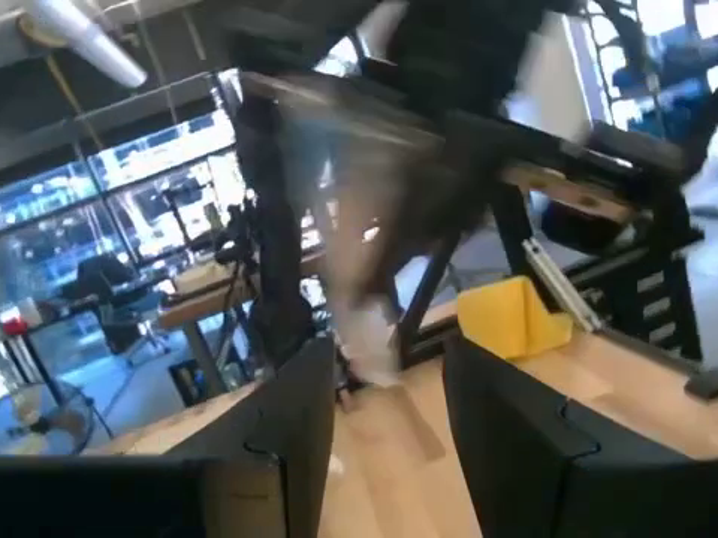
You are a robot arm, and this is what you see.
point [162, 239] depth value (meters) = 4.068
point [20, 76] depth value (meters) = 3.846
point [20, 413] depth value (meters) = 2.932
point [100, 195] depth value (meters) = 3.992
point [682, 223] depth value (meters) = 0.732
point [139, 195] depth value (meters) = 4.017
